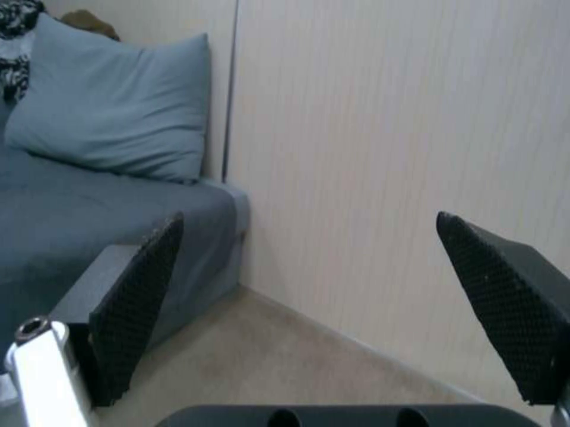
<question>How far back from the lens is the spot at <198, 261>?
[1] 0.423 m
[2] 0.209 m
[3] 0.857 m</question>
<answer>[3] 0.857 m</answer>
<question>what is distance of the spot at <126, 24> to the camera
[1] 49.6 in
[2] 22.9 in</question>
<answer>[1] 49.6 in</answer>
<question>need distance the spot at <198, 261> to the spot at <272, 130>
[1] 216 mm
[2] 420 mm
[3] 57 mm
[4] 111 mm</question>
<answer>[2] 420 mm</answer>
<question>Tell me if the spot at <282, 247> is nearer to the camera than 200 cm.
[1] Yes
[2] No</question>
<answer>[1] Yes</answer>
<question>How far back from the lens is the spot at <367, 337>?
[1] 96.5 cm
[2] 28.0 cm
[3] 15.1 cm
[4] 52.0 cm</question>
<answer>[1] 96.5 cm</answer>
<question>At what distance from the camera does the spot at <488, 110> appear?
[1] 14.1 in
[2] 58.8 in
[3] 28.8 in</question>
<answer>[3] 28.8 in</answer>
